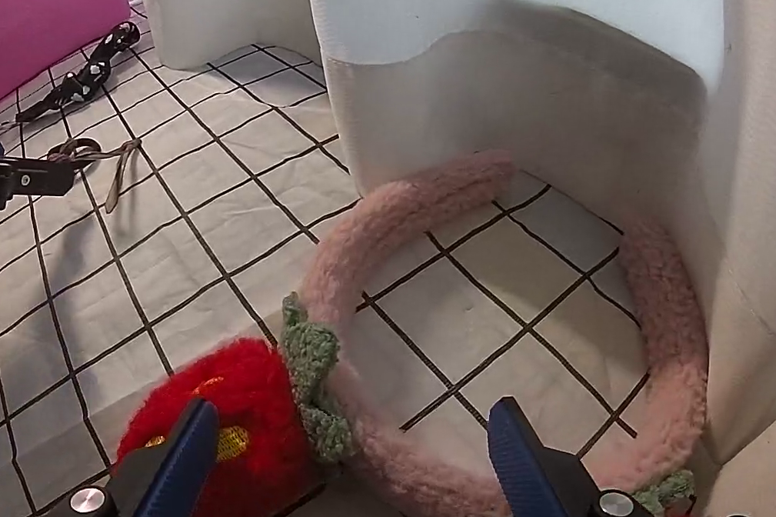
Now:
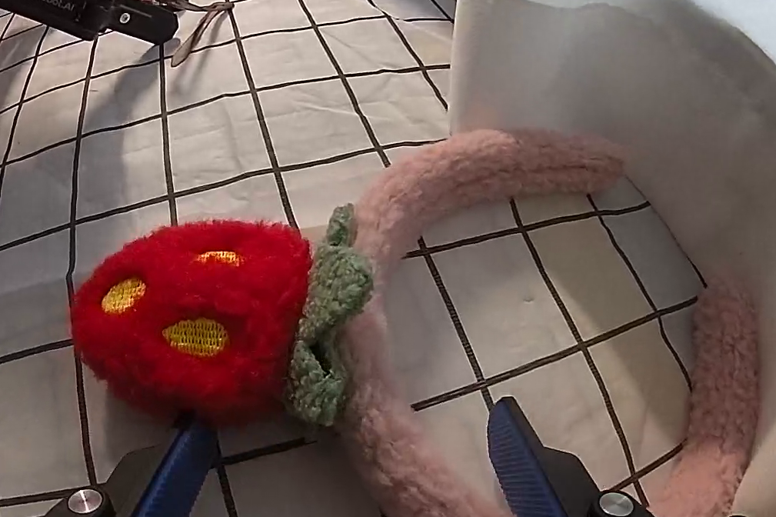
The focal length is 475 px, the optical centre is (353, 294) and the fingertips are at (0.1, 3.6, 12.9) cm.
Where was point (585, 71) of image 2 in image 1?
[452, 99]
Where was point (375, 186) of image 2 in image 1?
[311, 266]
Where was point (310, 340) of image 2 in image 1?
[307, 400]
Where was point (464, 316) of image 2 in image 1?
[420, 341]
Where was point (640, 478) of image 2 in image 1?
[620, 415]
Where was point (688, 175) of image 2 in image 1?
[571, 148]
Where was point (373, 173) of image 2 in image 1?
[306, 252]
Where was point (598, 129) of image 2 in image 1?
[482, 143]
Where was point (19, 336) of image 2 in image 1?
[60, 481]
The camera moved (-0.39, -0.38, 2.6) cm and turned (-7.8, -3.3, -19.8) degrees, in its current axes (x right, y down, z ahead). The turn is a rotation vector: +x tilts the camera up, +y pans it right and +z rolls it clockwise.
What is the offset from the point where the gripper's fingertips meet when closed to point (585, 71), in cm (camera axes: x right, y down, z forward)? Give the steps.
Match in image 1: (452, 99)
Lens distortion: too large to triangulate
Depth by eye ≈ 15.2 cm
Right of the camera ≈ 8.9 cm
Down from the camera ≈ -8.6 cm
From the fingertips = (right, down, depth) − fingertips = (8.9, -8.6, 15.2) − (0.1, 3.6, 12.9) = (8.8, -12.2, 2.3) cm
If I closed now, would that point be between the fingertips? no
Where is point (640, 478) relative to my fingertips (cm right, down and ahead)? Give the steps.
Match in image 1: (620, 415)
Lens distortion: too large to triangulate
Depth by eye ≈ 12.2 cm
Right of the camera ≈ 9.1 cm
Down from the camera ≈ 5.8 cm
From the fingertips = (right, down, depth) − fingertips = (9.1, 5.8, 12.2) − (0.1, 3.6, 12.9) = (9.0, 2.2, -0.7) cm
If I closed now, would that point be between the fingertips? no
